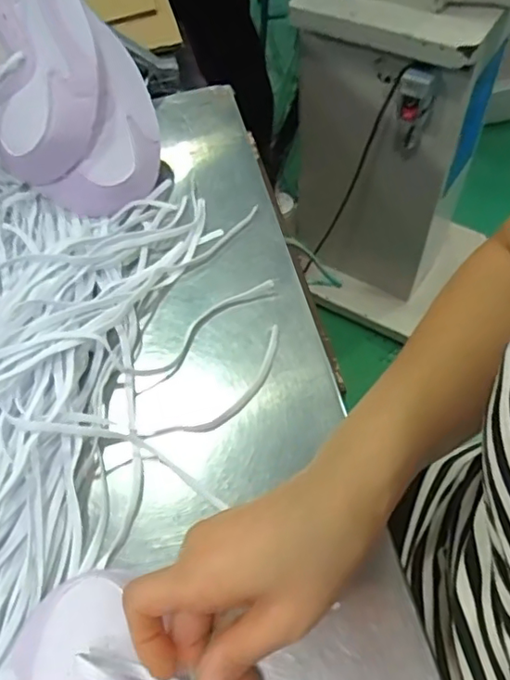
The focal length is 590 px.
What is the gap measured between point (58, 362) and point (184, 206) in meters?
0.195

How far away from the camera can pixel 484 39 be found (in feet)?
2.668

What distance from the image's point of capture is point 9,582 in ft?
1.136

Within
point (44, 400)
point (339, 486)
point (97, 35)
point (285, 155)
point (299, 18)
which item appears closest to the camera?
point (339, 486)

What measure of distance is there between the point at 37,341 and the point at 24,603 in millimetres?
164

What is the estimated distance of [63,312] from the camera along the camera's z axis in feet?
1.364

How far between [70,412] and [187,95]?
1.185 ft

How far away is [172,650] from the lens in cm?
28.5

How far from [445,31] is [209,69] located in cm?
57.4

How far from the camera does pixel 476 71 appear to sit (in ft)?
2.784

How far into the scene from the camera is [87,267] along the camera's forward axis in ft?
1.479

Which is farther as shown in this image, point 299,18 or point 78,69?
point 299,18

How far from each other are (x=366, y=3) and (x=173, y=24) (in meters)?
0.341

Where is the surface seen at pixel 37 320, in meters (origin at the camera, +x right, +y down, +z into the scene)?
(-0.154, -0.014, 0.408)

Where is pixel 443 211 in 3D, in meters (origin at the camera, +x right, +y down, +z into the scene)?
(0.395, -0.272, 1.268)

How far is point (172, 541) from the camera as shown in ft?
1.204

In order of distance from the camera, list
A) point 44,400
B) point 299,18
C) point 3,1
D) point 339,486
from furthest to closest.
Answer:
point 299,18
point 3,1
point 44,400
point 339,486

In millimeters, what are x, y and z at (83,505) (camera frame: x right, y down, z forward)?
(-114, 110, 389)

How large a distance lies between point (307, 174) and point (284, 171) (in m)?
0.056

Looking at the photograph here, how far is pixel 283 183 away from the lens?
47.77 inches

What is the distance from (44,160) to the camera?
468 mm

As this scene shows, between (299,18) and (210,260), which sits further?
(299,18)

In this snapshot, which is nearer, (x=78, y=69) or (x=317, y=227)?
(x=78, y=69)
